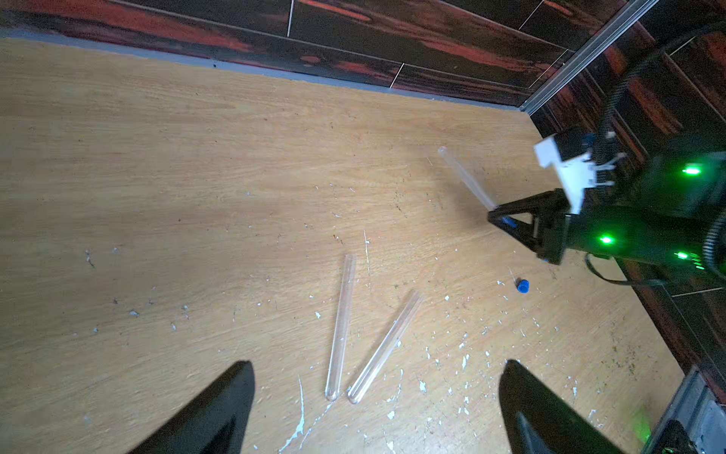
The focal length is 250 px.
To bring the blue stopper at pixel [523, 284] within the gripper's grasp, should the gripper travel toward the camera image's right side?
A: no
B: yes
B

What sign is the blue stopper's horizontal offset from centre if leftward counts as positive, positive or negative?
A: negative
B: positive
A

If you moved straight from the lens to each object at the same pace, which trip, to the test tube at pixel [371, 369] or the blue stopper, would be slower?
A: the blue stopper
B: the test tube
A

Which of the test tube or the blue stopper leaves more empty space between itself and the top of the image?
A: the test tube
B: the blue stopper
A

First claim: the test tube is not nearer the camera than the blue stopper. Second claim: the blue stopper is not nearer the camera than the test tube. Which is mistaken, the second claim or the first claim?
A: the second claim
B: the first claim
B

